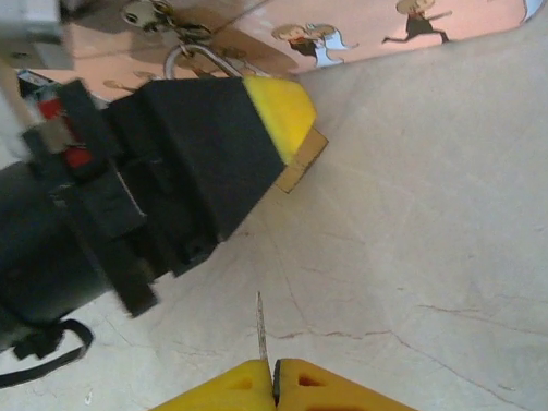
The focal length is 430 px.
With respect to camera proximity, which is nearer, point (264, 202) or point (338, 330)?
point (338, 330)

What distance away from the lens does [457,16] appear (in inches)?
5.97

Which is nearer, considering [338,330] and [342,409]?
[342,409]

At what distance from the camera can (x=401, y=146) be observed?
176mm

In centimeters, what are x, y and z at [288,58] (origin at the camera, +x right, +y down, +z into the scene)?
(0.6, -6.4, 19.0)

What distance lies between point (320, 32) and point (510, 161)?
0.085 m

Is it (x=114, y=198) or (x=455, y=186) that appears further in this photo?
(x=455, y=186)

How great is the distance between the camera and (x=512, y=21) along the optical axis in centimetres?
15.2

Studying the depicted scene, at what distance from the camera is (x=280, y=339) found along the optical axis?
0.637ft

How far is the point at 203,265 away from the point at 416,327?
0.114 meters

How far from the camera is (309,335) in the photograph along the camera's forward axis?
18.6 centimetres

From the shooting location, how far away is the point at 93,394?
10.40 inches

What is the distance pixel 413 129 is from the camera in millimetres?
174

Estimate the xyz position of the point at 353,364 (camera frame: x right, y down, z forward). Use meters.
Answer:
(0.033, 0.065, 0.173)

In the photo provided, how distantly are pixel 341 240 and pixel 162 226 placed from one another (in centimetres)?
7.8

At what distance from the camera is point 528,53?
0.507 feet

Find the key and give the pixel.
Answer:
(260,330)

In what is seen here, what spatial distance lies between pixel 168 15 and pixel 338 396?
0.149m
